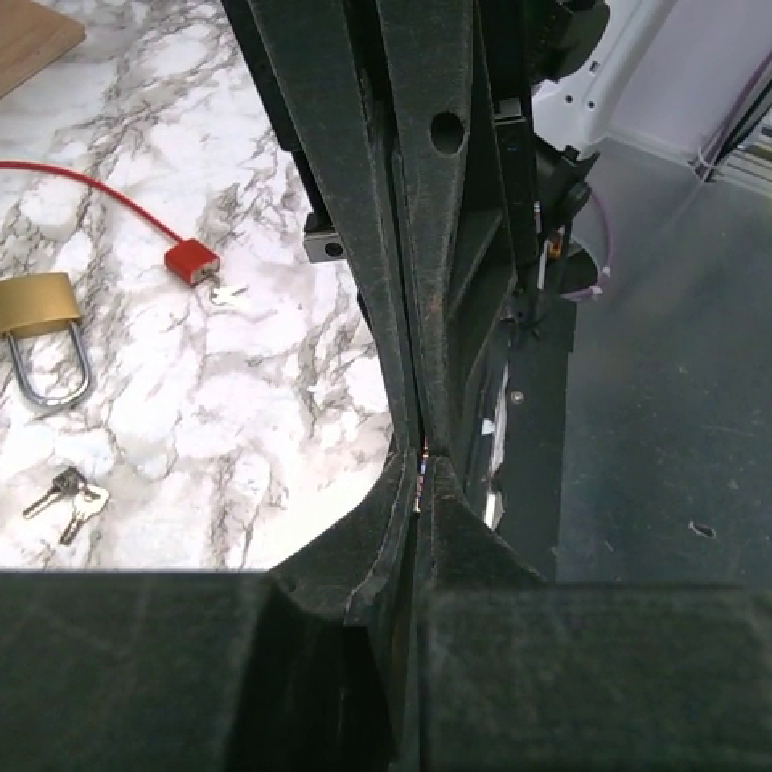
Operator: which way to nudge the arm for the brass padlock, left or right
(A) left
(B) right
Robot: A
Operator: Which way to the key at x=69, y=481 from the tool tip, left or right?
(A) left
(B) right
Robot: A
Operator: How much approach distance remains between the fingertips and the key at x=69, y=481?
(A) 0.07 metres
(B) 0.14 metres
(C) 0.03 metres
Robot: B
